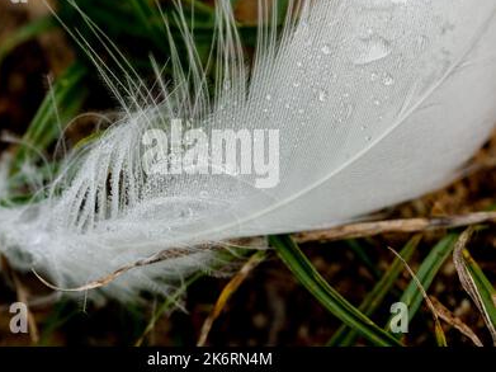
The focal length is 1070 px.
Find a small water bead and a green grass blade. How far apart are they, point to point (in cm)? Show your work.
Small water bead: at (372, 51), depth ≈ 10.7 cm
Green grass blade: at (329, 292), depth ≈ 11.4 cm
Gap across the image ≈ 2.5 cm
Depth gap = 11.4 - 10.7 = 0.7 cm
Distance = sqrt(gap across the image^2 + depth gap^2) = sqrt(2.5^2 + 0.7^2) = 2.6 cm
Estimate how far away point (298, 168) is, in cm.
11.0
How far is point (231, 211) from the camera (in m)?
0.110
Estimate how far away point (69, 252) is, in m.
0.115
